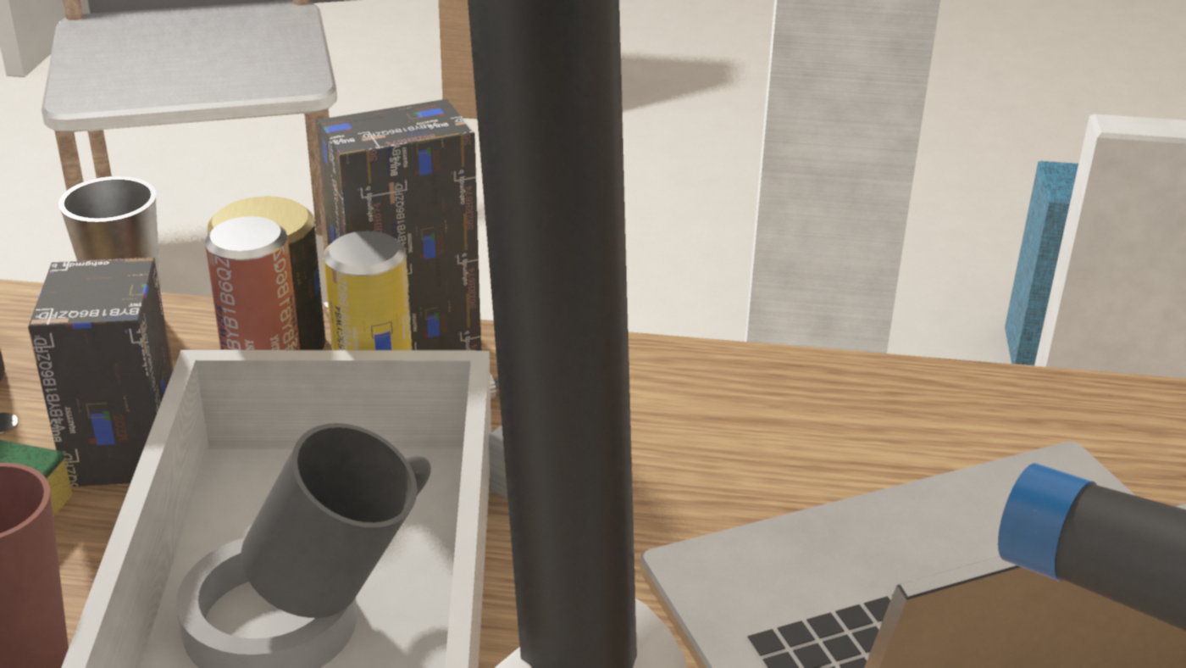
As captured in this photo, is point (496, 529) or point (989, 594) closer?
point (989, 594)

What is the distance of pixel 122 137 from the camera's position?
3.178m

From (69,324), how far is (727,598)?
16.83 inches

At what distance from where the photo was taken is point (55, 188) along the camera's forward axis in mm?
2981

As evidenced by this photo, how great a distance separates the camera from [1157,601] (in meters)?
0.397

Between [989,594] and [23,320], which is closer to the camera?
[989,594]

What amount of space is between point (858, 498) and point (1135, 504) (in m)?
0.547

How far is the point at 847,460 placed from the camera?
1.002 m

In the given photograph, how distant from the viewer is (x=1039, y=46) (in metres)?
3.691

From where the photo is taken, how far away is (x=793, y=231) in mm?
1979

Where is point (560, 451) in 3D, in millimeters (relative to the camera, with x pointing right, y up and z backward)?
(-12, -42, -532)

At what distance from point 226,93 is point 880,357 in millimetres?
1455

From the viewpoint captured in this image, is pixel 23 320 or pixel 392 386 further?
pixel 23 320

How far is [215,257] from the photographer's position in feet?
3.155

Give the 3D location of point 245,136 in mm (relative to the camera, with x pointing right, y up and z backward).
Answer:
(-747, 423, -3191)

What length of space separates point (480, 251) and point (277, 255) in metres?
1.835

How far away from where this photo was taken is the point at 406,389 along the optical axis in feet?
3.193
